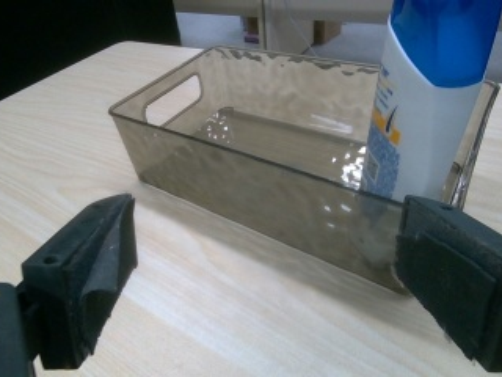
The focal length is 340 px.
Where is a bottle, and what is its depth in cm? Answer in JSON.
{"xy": [422, 110], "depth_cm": 14.5}
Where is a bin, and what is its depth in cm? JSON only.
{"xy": [231, 168], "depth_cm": 23.1}
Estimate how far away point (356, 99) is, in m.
0.322
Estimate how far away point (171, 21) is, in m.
1.437
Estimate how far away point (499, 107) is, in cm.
35.6
